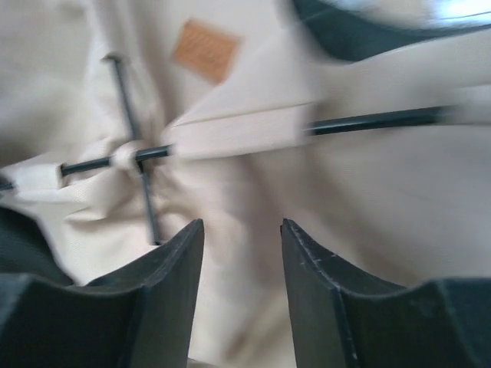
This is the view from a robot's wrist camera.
Please indicate whether the thin black rod at (422, 116) is to the right or left of the gripper jaws in the image.
Answer:
right
Is the straight-line distance between the gripper's fingertips and the tan fabric at (393, 198) at most 3.9 centimeters? True or false?
Answer:
False
Relative to where the thin black rod at (422, 116) is in the frame, is the tan fabric at (393, 198) up or down?
Answer:
down
